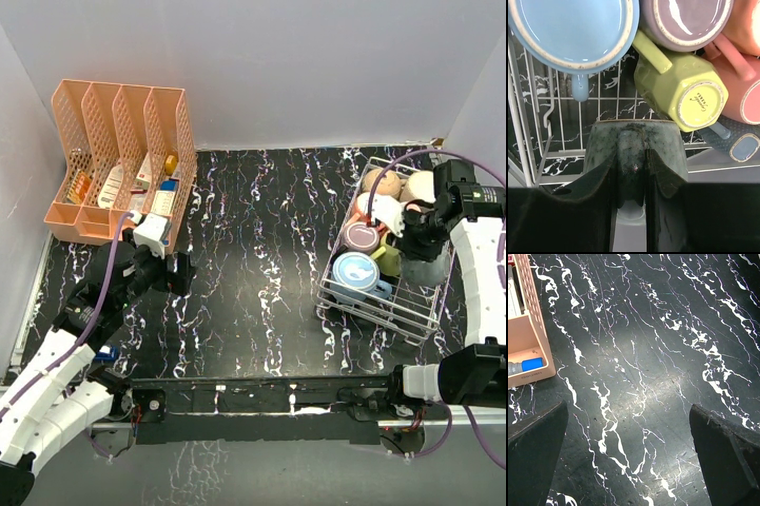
- farther of the pink cup seen at (749, 97) and the yellow-green cup seen at (686, 89): pink cup
- the blue-grey cup seen at (744, 148) depth (from camera) (centimeters): 26.5
- the blue-grey cup seen at (744, 148) → the light blue cup seen at (571, 31) length (centimeters): 24.3
- farther object (the grey cup seen at (634, 139) | the light blue cup seen at (571, 31)): light blue cup
- viewer distance to the mauve cup seen at (686, 19) (centimeters): 17.6
